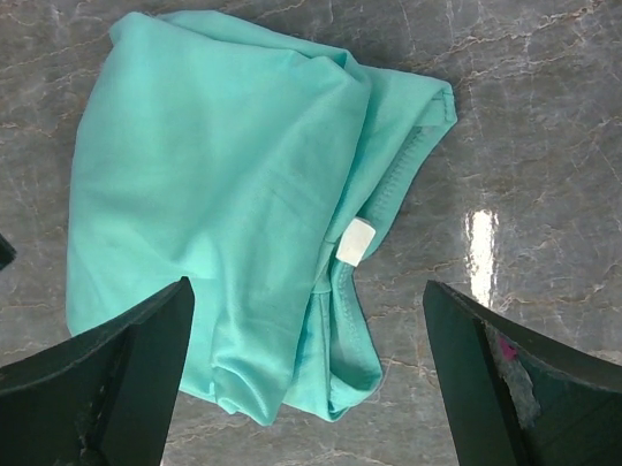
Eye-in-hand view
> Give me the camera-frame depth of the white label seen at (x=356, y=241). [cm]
~25.7 centimetres
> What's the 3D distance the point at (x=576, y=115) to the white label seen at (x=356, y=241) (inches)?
~5.4 inches
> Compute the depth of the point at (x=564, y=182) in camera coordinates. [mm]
~247 millimetres
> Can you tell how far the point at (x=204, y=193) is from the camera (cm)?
~25.3 centimetres
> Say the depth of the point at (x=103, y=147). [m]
~0.263 metres
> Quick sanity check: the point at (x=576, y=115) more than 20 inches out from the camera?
Nope
